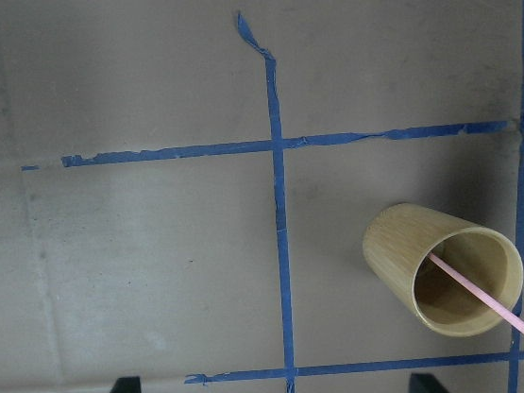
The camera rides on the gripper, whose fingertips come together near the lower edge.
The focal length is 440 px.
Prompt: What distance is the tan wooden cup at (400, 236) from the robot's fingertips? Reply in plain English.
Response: Looks like 0.233 m.

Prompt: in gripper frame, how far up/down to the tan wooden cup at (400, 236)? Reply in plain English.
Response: It's 0.032 m up.

